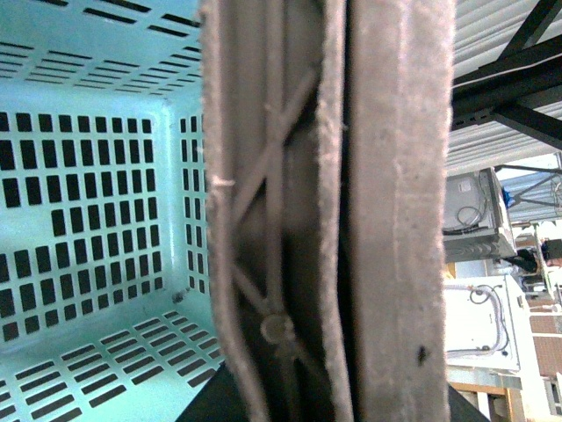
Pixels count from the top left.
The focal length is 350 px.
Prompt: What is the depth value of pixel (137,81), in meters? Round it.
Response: about 0.26 meters

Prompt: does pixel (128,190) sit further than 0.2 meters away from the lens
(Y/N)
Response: Y

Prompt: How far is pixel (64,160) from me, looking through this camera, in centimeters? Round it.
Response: about 27 centimeters

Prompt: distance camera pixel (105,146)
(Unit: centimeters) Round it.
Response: about 29 centimeters

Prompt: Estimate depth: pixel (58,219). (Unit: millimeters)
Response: about 273 millimeters

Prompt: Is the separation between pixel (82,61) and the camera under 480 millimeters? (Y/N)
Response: Y

